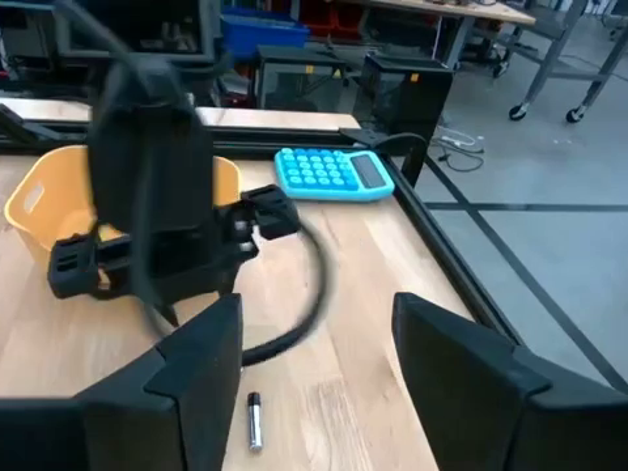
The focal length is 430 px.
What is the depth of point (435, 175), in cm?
246.8
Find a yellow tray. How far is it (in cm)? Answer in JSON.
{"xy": [47, 209], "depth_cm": 42.7}
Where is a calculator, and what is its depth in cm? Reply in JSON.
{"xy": [332, 175], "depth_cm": 58.1}
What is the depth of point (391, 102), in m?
2.38
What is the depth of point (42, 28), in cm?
242.4
